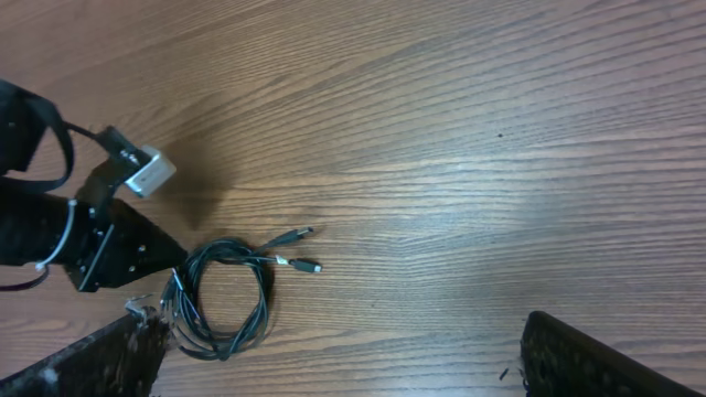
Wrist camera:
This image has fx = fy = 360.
The distance from the surface at (318, 20) to the surface at (471, 246) is 29 cm.
Relative to the camera, the surface at (583, 147) sits at a depth of 30 cm.
The estimated depth of the surface at (471, 246) from the camera is 33 cm.
